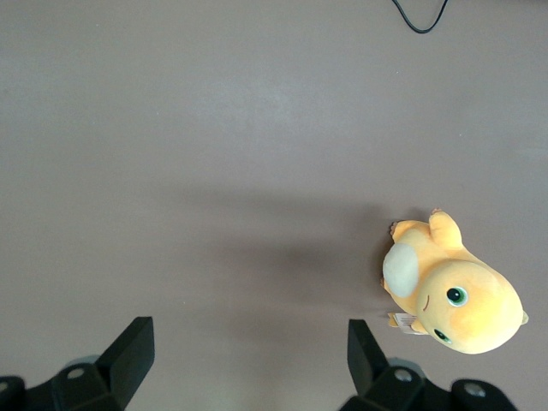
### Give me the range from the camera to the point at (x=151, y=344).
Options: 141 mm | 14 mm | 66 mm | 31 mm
141 mm

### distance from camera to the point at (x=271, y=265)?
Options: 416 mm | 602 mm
602 mm

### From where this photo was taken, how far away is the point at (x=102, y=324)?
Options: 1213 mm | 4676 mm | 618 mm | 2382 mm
618 mm

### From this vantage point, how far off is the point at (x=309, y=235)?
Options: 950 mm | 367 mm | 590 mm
590 mm

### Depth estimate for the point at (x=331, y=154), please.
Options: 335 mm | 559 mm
559 mm

